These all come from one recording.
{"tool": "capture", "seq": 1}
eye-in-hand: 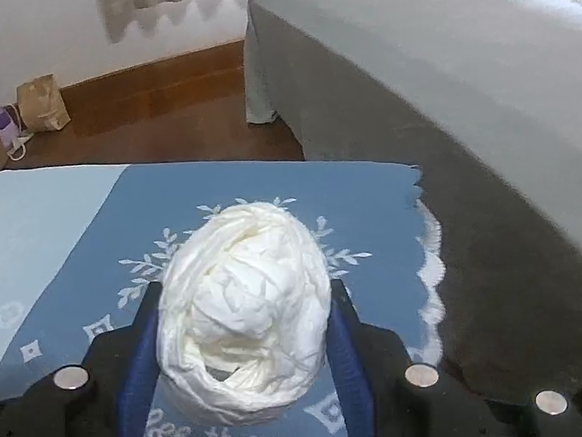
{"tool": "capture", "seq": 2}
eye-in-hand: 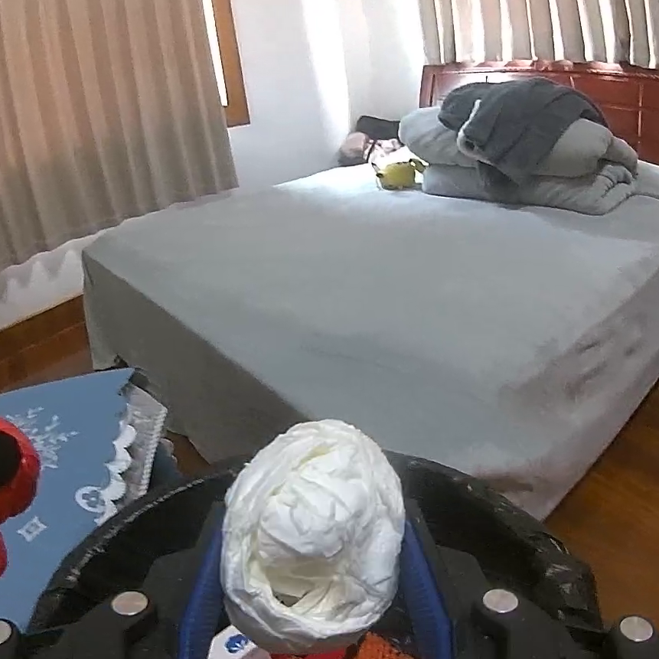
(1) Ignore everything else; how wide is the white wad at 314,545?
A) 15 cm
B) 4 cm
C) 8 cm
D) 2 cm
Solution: B
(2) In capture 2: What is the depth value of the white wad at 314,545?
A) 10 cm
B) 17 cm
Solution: A
